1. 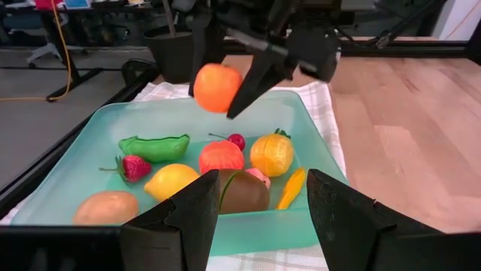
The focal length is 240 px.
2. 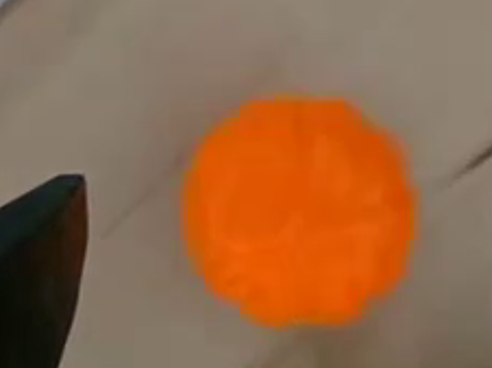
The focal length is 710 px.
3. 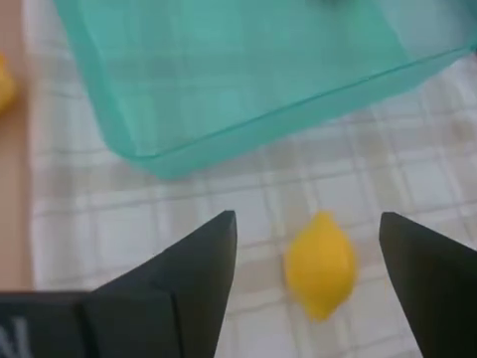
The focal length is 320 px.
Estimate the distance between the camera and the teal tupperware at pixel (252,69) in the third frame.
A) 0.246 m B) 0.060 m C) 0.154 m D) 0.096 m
A)
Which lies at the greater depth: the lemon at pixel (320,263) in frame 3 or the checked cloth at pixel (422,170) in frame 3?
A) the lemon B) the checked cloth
B)
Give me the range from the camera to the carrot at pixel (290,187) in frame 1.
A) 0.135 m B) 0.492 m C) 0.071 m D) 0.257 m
D)
